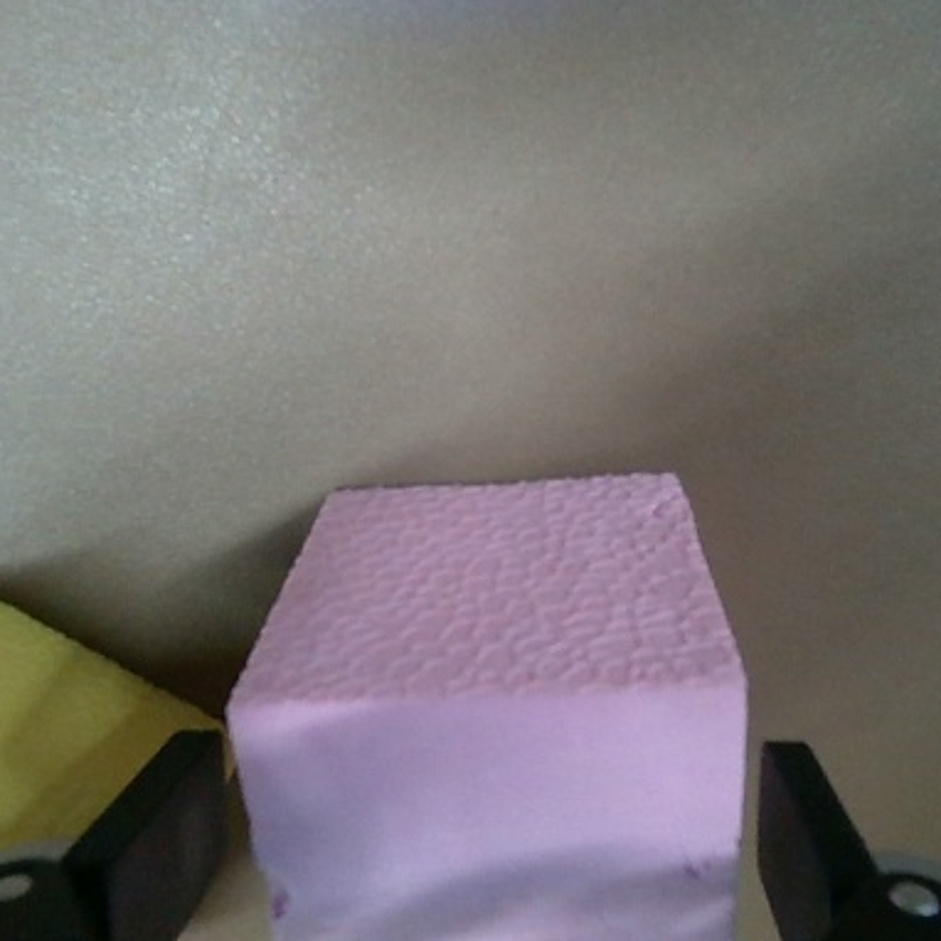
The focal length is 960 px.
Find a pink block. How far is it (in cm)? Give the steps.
Position in the image: (486, 715)
Edges: (235, 743), (745, 743)
Size in pixels = 745 - 235 = 510 px
Real size ≈ 5.9 cm
Depth = focal length × real size / size in pixels = 960 × 5.9 / 510 = 11.1 cm
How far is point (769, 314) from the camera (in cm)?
15.3
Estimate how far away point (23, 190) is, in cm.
14.5
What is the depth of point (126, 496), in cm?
16.2
